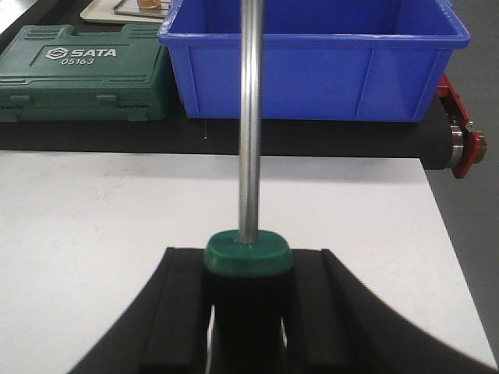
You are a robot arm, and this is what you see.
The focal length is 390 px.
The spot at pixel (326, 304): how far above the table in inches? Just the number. 16.2
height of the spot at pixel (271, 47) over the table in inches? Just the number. 7.5
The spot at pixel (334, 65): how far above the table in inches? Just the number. 6.3
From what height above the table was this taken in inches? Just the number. 19.7
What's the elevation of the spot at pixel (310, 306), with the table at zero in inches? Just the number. 16.3
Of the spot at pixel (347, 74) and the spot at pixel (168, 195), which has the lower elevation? spot at pixel (168, 195)
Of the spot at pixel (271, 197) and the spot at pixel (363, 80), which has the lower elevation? spot at pixel (271, 197)
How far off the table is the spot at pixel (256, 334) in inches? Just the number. 15.5
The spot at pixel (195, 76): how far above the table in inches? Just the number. 5.2
